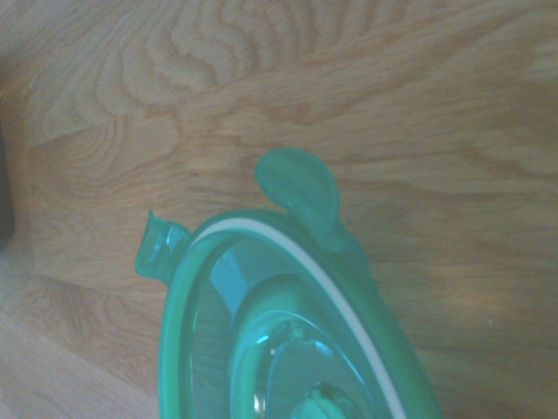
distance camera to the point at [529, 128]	122mm.
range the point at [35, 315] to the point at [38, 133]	149mm.
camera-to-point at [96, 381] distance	339mm.
